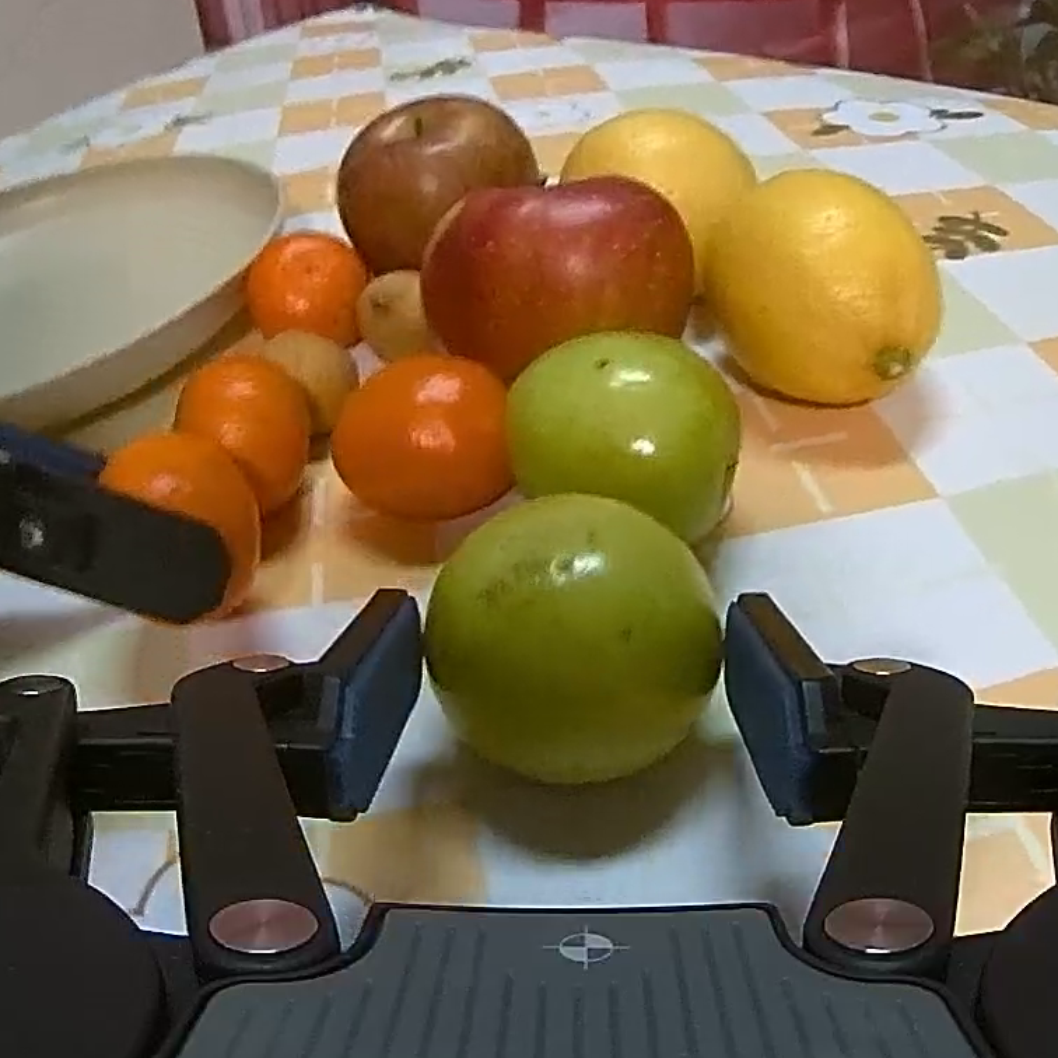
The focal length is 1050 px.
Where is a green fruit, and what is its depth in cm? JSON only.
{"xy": [633, 416], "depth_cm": 19.4}
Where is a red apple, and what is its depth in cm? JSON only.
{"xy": [524, 272], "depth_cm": 22.6}
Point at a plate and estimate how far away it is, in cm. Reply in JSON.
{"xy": [42, 302], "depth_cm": 34.3}
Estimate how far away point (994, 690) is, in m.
0.17
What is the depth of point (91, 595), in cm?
15.7
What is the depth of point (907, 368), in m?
0.23
